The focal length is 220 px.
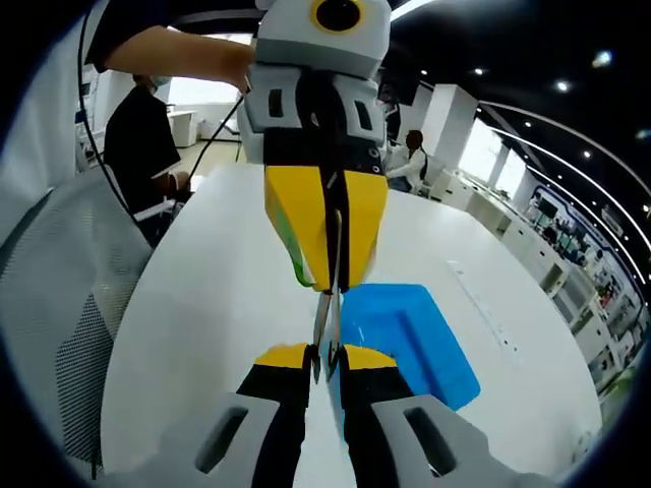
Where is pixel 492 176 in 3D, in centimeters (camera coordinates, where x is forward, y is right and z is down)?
(413.2, 431.1, -190.7)

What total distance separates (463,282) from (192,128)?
4.477 metres

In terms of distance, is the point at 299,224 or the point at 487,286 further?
the point at 487,286

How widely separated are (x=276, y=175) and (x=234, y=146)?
438.8 centimetres

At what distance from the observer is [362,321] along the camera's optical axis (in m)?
0.261

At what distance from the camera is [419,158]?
2023 millimetres

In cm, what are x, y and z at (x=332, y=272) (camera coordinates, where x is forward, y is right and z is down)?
(8.0, 0.2, 0.9)

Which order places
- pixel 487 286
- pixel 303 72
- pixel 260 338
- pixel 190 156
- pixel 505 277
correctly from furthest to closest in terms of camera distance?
pixel 190 156, pixel 505 277, pixel 487 286, pixel 260 338, pixel 303 72

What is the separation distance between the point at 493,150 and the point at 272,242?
6079 mm

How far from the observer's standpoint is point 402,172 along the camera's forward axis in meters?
2.051

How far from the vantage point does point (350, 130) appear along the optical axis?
0.093 m

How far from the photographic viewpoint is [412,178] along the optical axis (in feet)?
6.915

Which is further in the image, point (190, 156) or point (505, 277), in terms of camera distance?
point (190, 156)

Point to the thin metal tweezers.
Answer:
[319,327]

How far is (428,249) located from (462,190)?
3024mm

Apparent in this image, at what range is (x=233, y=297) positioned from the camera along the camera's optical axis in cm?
24.1

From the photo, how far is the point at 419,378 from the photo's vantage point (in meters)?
0.206

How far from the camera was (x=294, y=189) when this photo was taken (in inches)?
2.96
